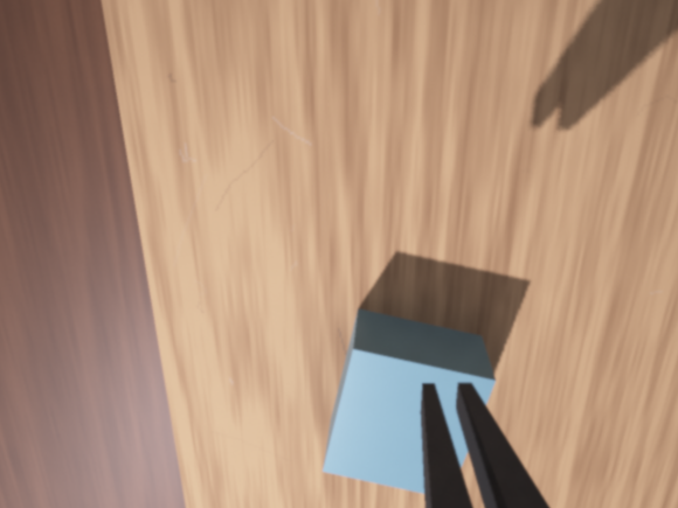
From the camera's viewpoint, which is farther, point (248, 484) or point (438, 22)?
point (248, 484)

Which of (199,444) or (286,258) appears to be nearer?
(286,258)

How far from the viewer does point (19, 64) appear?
16.5cm

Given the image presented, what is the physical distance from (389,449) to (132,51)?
160mm

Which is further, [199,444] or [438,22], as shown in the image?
[199,444]

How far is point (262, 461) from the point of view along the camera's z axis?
22.3cm

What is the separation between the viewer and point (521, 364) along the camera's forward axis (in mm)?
191

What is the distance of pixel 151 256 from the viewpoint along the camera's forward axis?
0.616ft

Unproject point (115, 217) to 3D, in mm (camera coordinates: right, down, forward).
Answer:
(-82, -13, 184)

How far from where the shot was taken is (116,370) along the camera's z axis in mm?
211

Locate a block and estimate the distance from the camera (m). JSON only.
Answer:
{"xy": [393, 394], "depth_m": 0.169}

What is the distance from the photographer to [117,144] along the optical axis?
173 millimetres

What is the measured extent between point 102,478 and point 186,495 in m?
0.041

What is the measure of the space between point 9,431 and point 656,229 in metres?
0.280

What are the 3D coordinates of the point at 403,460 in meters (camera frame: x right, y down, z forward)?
(0.023, 0.074, 0.180)

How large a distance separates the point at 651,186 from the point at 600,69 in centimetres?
4.2

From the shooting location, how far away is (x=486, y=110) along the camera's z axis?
0.513 ft

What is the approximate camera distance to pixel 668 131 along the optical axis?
15.4 centimetres
